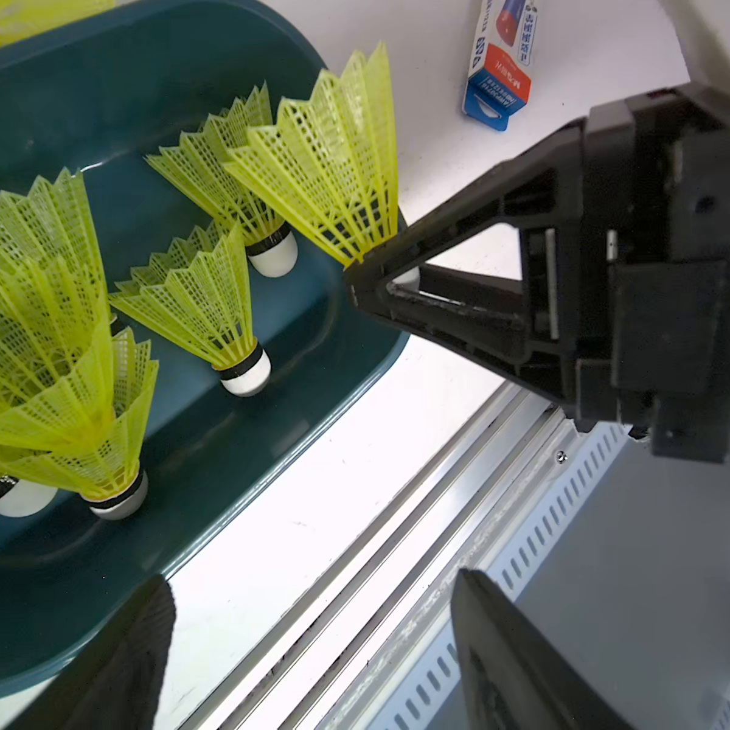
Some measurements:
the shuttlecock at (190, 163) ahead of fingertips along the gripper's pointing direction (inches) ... 5.5
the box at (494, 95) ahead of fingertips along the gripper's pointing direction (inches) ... 11.2
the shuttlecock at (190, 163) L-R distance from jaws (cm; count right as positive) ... -5.8
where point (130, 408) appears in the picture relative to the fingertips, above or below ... above
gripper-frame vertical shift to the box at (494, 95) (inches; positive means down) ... -4.5
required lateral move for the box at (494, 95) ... right
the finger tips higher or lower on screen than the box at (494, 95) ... lower
